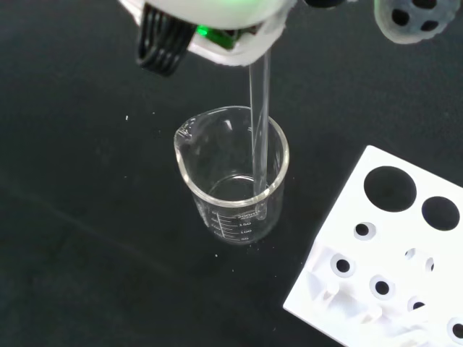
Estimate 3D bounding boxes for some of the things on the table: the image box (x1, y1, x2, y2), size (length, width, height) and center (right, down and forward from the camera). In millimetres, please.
1. clear glass beaker: [174, 106, 289, 244]; [67, 65, 96]; [5, 8, 309] mm

